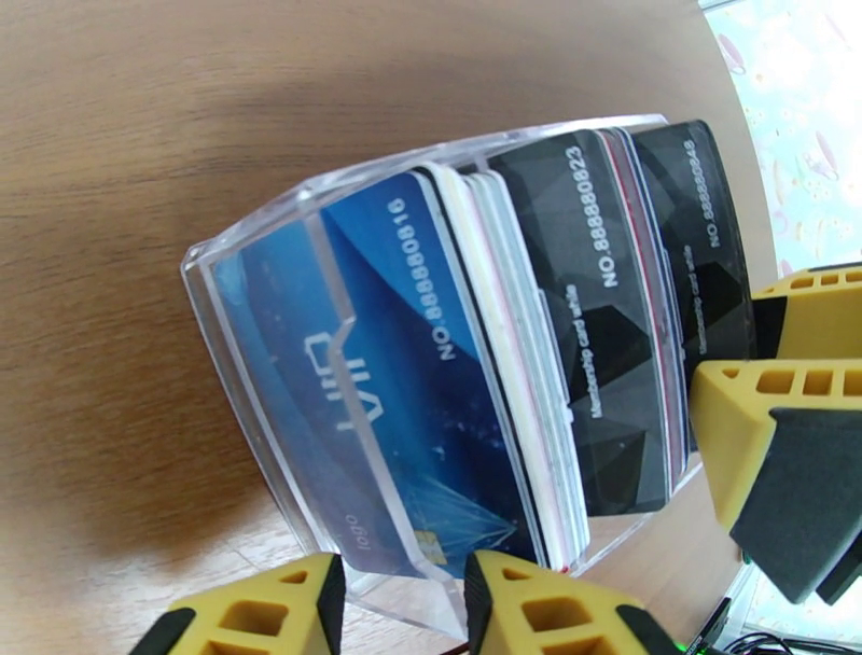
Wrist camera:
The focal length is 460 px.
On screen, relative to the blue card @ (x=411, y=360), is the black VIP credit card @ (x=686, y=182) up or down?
up
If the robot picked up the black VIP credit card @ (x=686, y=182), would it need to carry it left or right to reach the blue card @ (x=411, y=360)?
left
